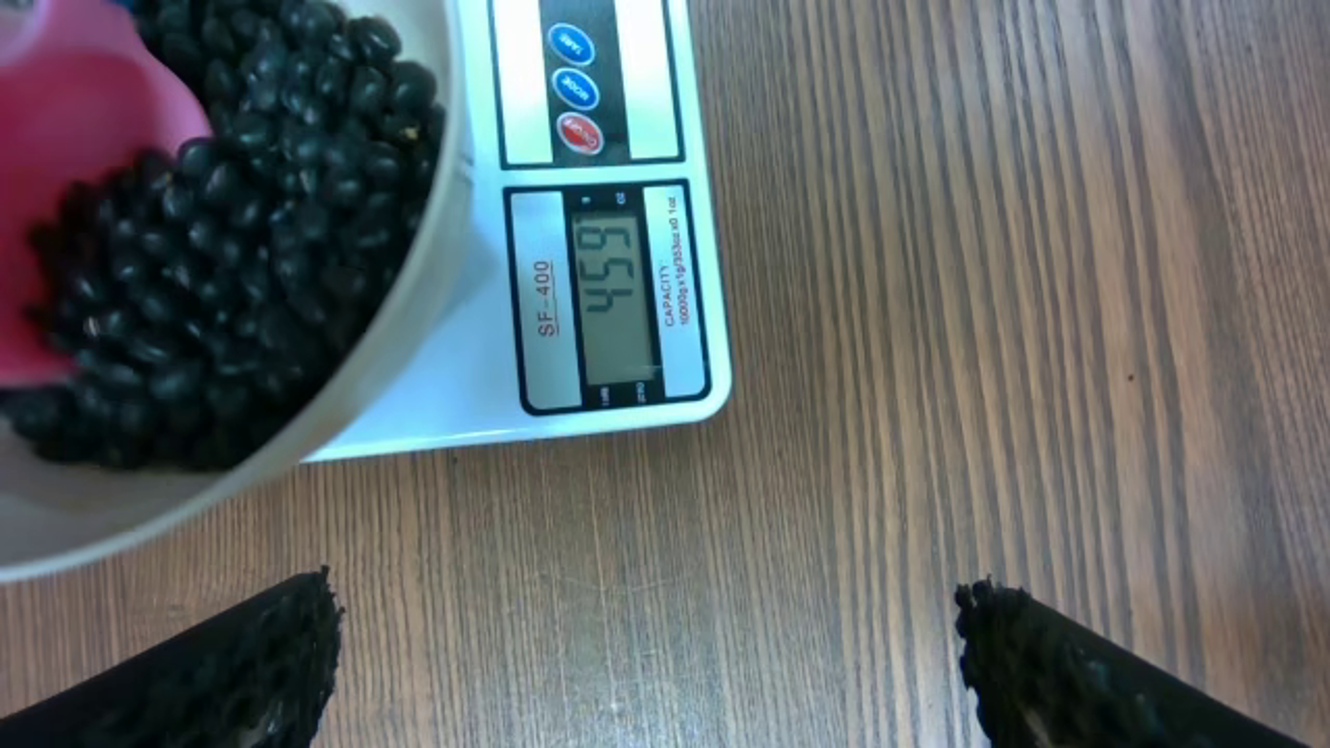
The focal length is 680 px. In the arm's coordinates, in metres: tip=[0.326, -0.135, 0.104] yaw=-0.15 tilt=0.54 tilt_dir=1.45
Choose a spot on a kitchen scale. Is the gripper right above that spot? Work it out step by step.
Kitchen scale: at (574, 350)
Going straight down, the gripper lands at: (670, 512)
Offset right in the picture ≈ -0.029 m
Offset up in the picture ≈ 0.049 m
Picture right, in the arm's axes = (cos(yaw), sin(yaw)) = (cos(-0.15), sin(-0.15)) = (0.989, -0.149)
Picture up, in the arm's axes = (-sin(yaw), cos(yaw)) = (0.149, 0.989)
Move = offset right * picture right + offset up * picture up = -0.029 * (0.989, -0.149) + 0.049 * (0.149, 0.989) = (-0.021, 0.053) m
Target = tip + move = (0.326, -0.135) + (-0.021, 0.053) = (0.305, -0.082) m
Distance to move = sqrt((-0.021)^2 + 0.053^2) = 0.057 m
Lined up (within 0.02 m)? 0.057 >= 0.02, so no
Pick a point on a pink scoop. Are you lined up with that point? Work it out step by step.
Pink scoop: at (98, 104)
Going straight down, the gripper lands at: (670, 512)
Offset right in the picture ≈ -0.120 m
Offset up in the picture ≈ 0.093 m
Picture right, in the arm's axes = (cos(yaw), sin(yaw)) = (cos(-0.15), sin(-0.15)) = (0.989, -0.149)
Picture up, in the arm's axes = (-sin(yaw), cos(yaw)) = (0.149, 0.989)
Move = offset right * picture right + offset up * picture up = -0.120 * (0.989, -0.149) + 0.093 * (0.149, 0.989) = (-0.105, 0.110) m
Target = tip + move = (0.326, -0.135) + (-0.105, 0.110) = (0.221, -0.025) m
Distance to move = sqrt((-0.105)^2 + 0.110^2) = 0.152 m
Lined up (within 0.02 m)? 0.152 >= 0.02, so no
